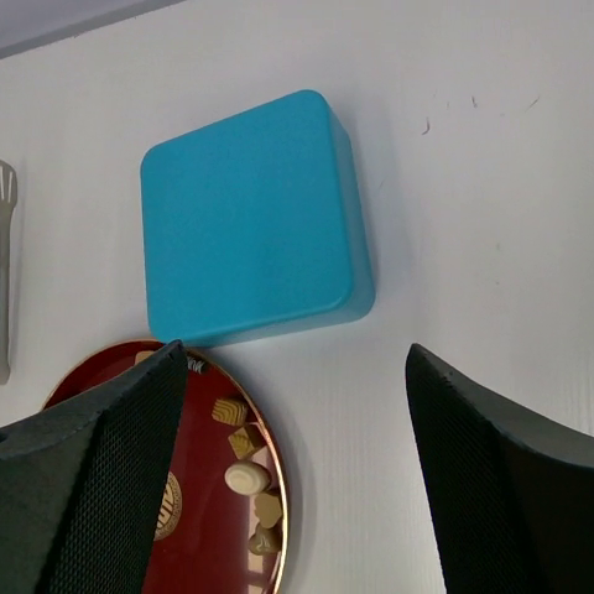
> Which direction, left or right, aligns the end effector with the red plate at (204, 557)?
left
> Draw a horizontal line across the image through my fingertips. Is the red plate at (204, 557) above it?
no
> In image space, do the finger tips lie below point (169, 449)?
no
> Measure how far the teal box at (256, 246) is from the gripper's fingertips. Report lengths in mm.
236 mm
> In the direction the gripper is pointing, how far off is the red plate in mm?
13 mm
